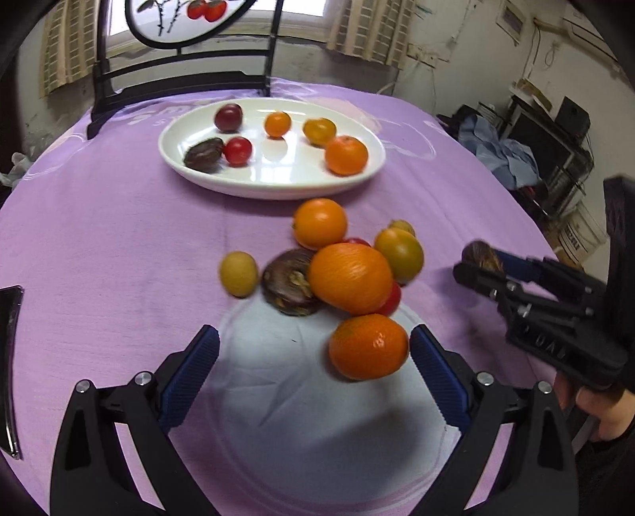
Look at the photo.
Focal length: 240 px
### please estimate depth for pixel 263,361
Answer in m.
0.129 meters

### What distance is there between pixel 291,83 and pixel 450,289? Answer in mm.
536 millimeters

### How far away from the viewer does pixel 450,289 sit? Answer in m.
0.189 meters

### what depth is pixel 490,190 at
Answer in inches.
13.3 inches

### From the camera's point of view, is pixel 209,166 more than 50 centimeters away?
no

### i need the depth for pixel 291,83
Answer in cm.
45.3 centimeters

